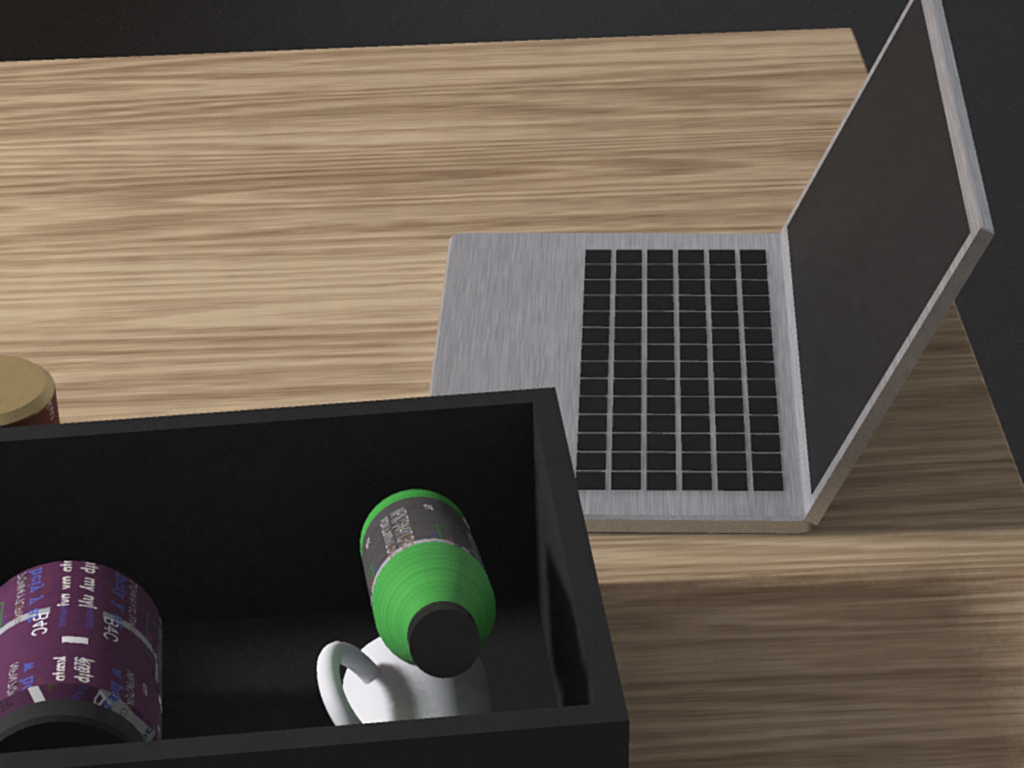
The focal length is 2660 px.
Question: Depth of the laptop located at x=739, y=323 from the viewer (m)?
Answer: 1.57 metres, roughly.

Question: Find the depth of the bottle located at x=427, y=582. Report lengths in m.
Answer: Somewhere near 1.14 metres.

Question: Which one is closer to the lens, point x=153, y=621 or point x=132, y=155, in this image?
Answer: The nearer one is point x=153, y=621.

Question: Which one is closer to the lens, point x=501, y=246 or point x=238, y=545, in this image?
Answer: Point x=238, y=545 is closer.

Question: Let me know the depth of point x=828, y=363. Report lengths in m.
Answer: Its depth is about 1.46 metres.

